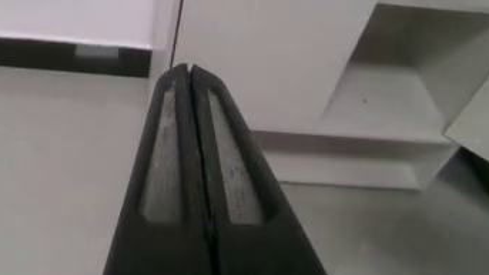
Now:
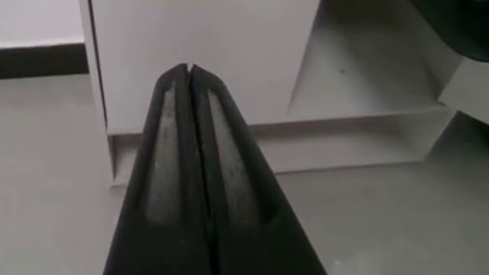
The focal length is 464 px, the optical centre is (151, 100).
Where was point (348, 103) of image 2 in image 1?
[367, 127]
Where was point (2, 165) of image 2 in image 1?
[55, 144]
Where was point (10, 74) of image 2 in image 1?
[67, 66]
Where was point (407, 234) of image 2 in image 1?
[405, 248]
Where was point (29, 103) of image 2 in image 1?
[82, 93]
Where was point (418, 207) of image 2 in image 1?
[416, 227]
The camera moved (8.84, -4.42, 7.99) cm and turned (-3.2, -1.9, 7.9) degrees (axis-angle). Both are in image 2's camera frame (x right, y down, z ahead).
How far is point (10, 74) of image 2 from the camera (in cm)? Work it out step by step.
Match in image 1: (67, 66)
Lens distortion: small
With the camera's turn undone = (67, 66) rotated by (3.2, 1.9, -7.9) degrees = (77, 51)
Shift in x = 77 - 10 = 67 px
Pixels from centre = 77 - 151 = -74 px
Depth = (focal length · move right - pixels from centre · move ahead) / shift = (464 · 8.84 - (-74) · 7.99) / 67 = (4101.76 - (-591.26)) / 67 = 4693.02 / 67 = 70.0 cm
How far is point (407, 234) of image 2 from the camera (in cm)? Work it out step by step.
Match in image 1: (405, 248)
Lens distortion: small
With the camera's turn undone = (405, 248) rotated by (3.2, 1.9, -7.9) degrees = (438, 185)
Shift in y = 185 - 234 = -49 px
Pixels from centre = 185 - 100 = 85 px
Depth = (focal length · move down - pixels from centre · move ahead) / shift = (464 · (-4.42) - 85 · 7.99) / (-49) = (-2050.88 - 679.15) / (-49) = -2730.03 / (-49) = 55.7 cm
